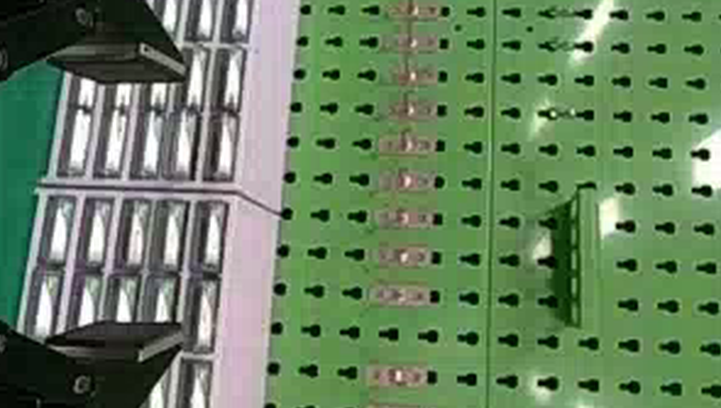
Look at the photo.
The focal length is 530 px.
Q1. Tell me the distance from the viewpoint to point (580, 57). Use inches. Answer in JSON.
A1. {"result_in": 27.5}

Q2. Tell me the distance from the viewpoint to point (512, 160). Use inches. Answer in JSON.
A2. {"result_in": 27.1}

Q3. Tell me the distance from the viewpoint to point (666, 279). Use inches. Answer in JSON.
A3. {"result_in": 24.9}

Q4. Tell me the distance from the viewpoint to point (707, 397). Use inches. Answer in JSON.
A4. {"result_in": 23.6}

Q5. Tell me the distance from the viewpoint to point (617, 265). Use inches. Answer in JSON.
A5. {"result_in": 25.6}

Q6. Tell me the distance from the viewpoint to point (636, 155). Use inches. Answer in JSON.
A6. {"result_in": 26.1}

